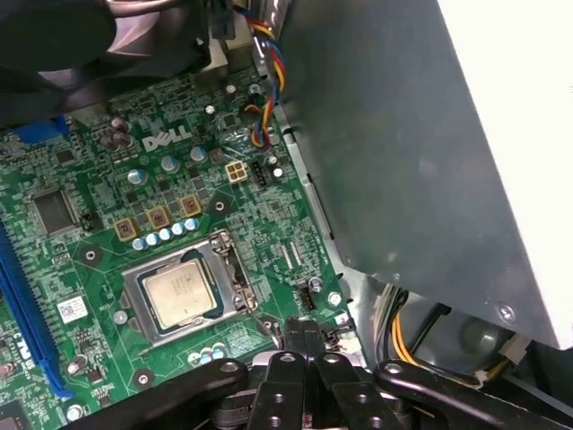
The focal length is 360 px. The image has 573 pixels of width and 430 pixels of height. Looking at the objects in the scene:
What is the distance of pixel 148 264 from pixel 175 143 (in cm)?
7.0

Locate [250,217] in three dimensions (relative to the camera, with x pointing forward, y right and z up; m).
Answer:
(0.209, -0.021, -0.001)

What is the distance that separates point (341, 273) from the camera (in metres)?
0.228

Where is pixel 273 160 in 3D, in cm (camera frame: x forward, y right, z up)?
(20.0, -0.7, 3.0)

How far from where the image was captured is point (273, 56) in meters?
0.135

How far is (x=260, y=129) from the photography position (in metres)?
0.208

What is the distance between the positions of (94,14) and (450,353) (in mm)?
266

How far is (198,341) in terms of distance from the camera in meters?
0.204

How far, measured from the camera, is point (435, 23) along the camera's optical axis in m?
0.078

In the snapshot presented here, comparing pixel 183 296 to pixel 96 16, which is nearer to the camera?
pixel 96 16

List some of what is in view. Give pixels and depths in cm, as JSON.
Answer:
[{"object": "green motherboard", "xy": [99, 225], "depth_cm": 19.5}, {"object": "cpu", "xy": [181, 294], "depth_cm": 19.7}]

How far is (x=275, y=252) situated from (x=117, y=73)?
12.1 cm

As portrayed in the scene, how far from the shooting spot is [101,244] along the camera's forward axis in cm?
19.6

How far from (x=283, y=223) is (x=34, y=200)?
0.136 metres

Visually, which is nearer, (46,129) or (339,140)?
(339,140)

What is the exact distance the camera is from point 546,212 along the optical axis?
0.078 m

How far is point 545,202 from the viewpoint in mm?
78

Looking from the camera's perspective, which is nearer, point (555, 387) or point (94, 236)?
point (94, 236)
